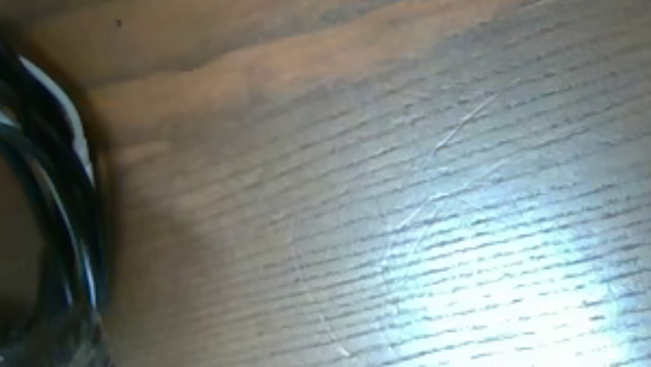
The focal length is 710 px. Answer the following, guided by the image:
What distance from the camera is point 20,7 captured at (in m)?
0.226

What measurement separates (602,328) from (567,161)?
0.170 ft

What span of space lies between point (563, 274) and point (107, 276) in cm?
14.9

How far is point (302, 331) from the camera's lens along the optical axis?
9.25 inches

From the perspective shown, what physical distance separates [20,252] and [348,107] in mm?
135

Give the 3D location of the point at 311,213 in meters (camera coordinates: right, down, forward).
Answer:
(-0.004, 0.009, 0.219)

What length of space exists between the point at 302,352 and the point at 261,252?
37 millimetres

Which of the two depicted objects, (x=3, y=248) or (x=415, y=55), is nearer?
(x=415, y=55)

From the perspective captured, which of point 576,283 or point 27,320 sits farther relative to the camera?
point 27,320

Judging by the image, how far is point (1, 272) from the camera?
10.52 inches

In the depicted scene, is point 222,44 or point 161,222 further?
point 161,222

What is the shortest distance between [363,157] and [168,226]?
0.238ft

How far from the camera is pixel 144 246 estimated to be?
24.3 cm

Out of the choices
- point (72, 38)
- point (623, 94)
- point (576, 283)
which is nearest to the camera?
point (623, 94)

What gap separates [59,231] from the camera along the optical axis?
238 millimetres

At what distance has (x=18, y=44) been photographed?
231mm

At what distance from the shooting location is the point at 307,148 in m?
0.211

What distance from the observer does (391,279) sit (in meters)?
0.218

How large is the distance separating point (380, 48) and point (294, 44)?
2.6cm

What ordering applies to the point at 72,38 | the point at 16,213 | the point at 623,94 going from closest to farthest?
the point at 623,94 < the point at 72,38 < the point at 16,213

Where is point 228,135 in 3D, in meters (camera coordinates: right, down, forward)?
(-0.029, -0.015, 0.218)

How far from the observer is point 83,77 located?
0.745 feet

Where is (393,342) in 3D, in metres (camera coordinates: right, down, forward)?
(0.022, 0.049, 0.225)
